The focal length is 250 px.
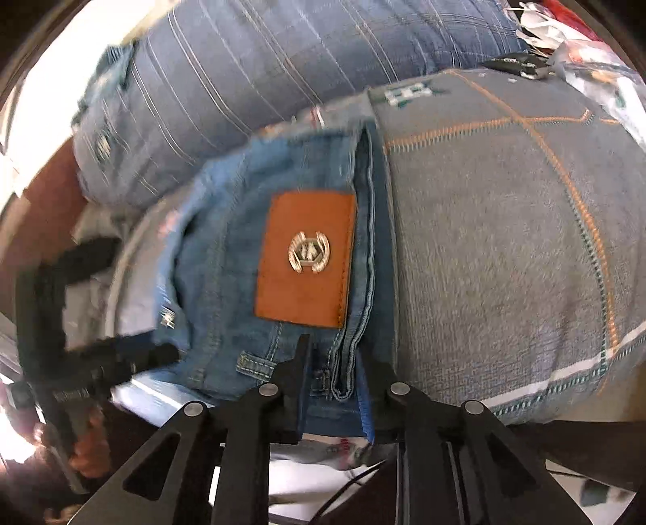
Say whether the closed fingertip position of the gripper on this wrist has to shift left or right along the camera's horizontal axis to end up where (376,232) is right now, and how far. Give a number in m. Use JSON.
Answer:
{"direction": "right", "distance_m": 0.028}

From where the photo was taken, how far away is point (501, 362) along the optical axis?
99 millimetres

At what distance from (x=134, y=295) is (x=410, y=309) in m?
0.410

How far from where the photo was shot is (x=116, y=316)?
33.0 cm

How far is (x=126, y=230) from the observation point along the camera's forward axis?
500 millimetres

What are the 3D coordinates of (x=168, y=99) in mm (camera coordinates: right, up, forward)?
(-361, 402, 366)

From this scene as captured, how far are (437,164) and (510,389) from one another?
161 millimetres

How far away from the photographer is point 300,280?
0.138 m

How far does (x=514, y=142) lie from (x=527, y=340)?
0.524 feet

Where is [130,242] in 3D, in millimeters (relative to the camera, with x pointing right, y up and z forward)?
(-455, 79, 437)

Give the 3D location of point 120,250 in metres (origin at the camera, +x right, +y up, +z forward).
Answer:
(-0.526, 0.066, 0.467)

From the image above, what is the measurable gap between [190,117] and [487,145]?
1.826 feet

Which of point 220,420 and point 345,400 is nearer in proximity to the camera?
point 220,420

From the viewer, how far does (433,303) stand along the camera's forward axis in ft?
0.415

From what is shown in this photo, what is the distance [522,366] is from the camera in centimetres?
9.2

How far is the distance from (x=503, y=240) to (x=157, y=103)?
68.0 centimetres

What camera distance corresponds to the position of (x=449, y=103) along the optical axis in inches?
7.70

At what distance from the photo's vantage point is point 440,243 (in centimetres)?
13.8

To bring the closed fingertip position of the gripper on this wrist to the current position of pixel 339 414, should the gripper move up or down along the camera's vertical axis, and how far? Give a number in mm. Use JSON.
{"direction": "down", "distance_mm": 33}

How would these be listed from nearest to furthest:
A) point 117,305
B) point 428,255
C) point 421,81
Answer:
point 428,255 < point 421,81 < point 117,305

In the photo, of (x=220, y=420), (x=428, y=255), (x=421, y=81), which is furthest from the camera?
(x=421, y=81)

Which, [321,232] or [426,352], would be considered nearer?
[426,352]

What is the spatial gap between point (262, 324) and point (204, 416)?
85mm

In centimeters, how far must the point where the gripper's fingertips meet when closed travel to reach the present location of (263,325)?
4.3

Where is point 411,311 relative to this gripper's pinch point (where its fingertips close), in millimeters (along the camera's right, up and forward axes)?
(45, 17, 1)

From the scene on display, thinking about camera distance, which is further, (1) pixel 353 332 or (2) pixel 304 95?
(2) pixel 304 95

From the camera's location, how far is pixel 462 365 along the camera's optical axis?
0.107m
